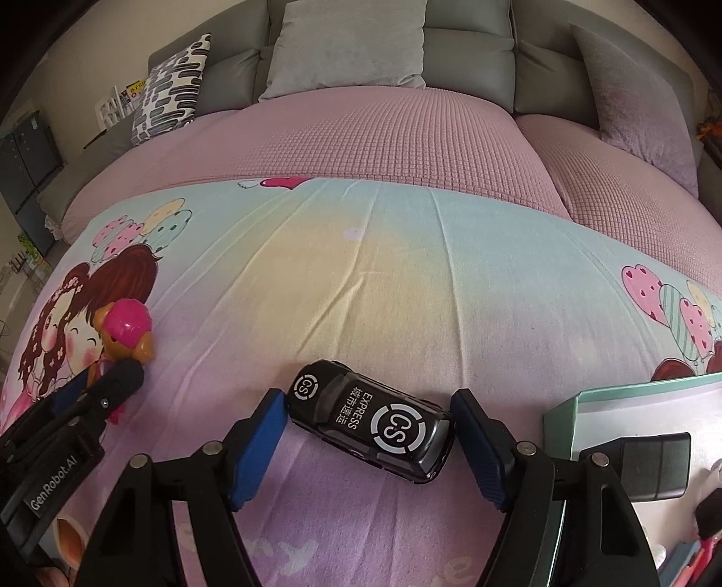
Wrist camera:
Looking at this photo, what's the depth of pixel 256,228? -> ~0.19 m
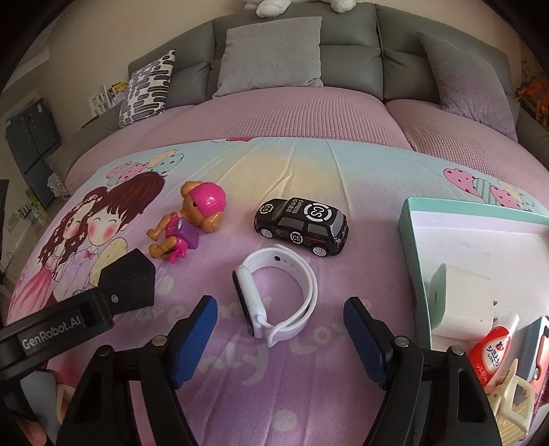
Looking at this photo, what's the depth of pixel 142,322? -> ~0.13 m
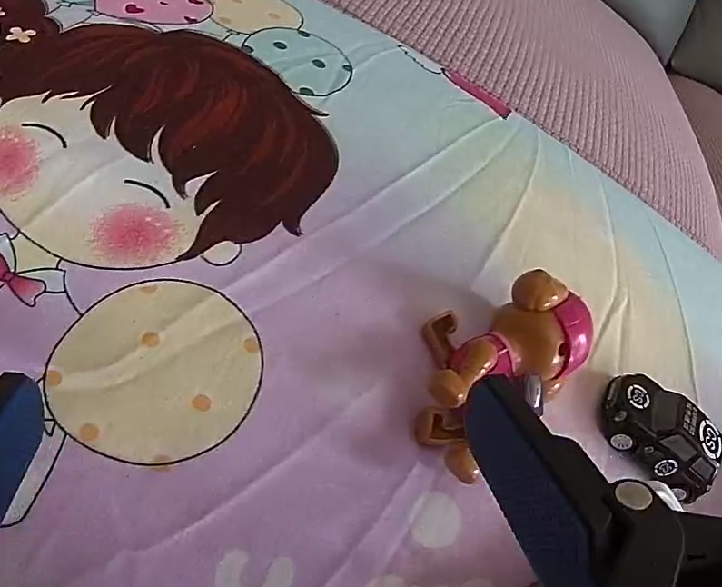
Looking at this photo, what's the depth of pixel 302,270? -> ~0.19 m
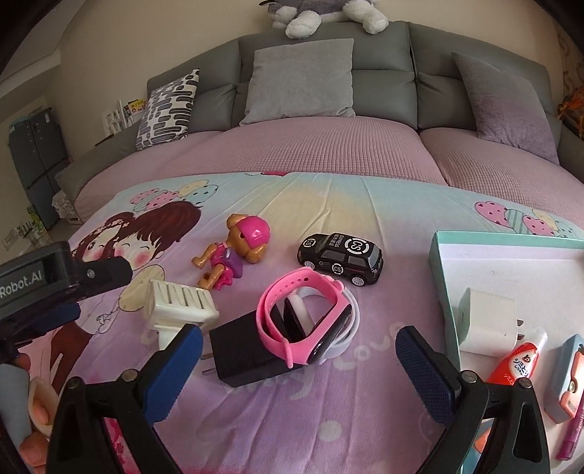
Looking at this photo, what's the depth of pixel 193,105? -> ~0.94 m
